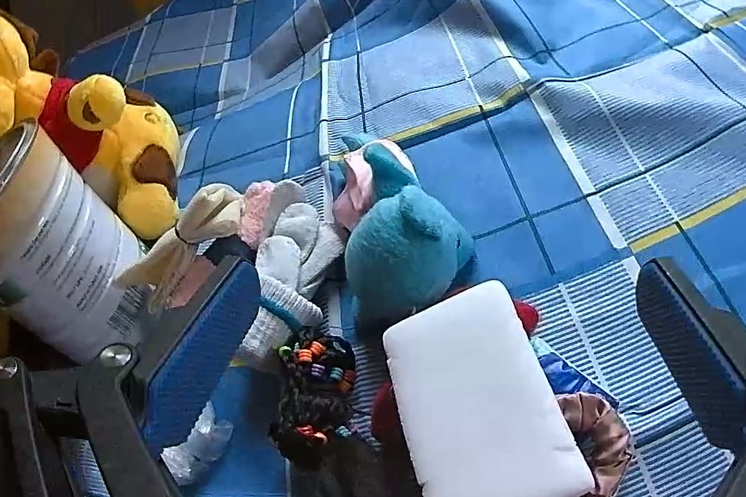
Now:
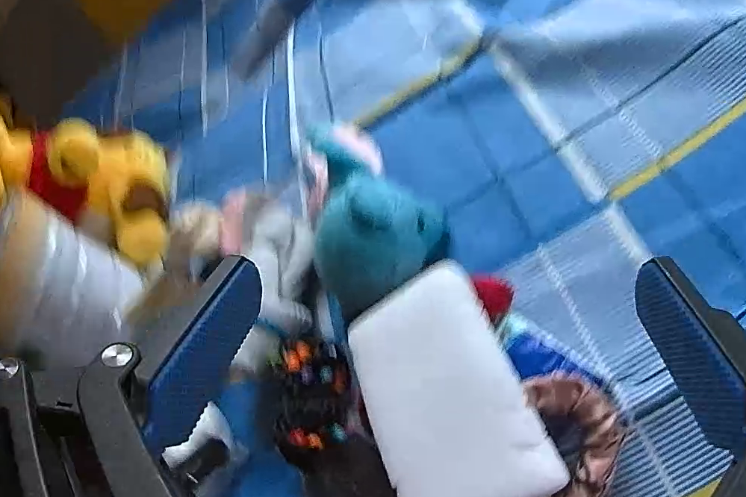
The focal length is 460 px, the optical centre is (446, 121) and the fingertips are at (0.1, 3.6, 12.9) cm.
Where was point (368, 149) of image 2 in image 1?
[408, 164]
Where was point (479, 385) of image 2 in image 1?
[518, 392]
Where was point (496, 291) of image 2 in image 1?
[527, 314]
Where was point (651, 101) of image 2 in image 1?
[675, 170]
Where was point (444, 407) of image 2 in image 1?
[485, 408]
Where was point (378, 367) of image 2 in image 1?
[418, 367]
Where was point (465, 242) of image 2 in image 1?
[488, 267]
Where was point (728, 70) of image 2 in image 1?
[745, 154]
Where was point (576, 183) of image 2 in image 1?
[599, 231]
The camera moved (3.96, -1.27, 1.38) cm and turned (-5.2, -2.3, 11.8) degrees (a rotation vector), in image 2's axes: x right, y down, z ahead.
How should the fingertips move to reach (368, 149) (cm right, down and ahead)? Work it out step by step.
In image 1: (408, 164)
Lens distortion: small
Corrected for the turn = (408, 164) rotated by (5.2, 2.3, -11.8) degrees = (432, 127)
Shift in x = 432 - 368 = 64 px
Pixels from centre = 432 - 446 = -14 px
Depth = (focal length * move right - pixels from centre * move ahead) / shift = (460 * 3.96 - (-14) * 1.38) / 64 = (1821.6 - (-19.32)) / 64 = 1840.92 / 64 = 28.8 cm
Right of the camera = (x - centre x) * depth / focal length = (368 - 446) * 28.8 / 460 = -4.9 cm
Down from the camera = (y - centre y) * depth / focal length = (149 - 121) * 28.8 / 460 = 1.8 cm
From the fingertips = (right, down, depth) - fingertips = (-4.9, 1.8, 28.8) - (0.1, 3.6, 12.9) = (-5.0, -1.8, 15.9) cm
Is that point where the fingertips would close? no
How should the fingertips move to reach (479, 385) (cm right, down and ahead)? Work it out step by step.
In image 1: (518, 392)
Lens distortion: too large to triangulate
Depth by eye: about 13.4 cm
Right of the camera: about 1.1 cm
Down from the camera: about 8.7 cm
From the fingertips = (right, down, depth) - fingertips = (1.1, 8.7, 13.4) - (0.1, 3.6, 12.9) = (1.0, 5.1, 0.5) cm
Is that point where the fingertips would close? no
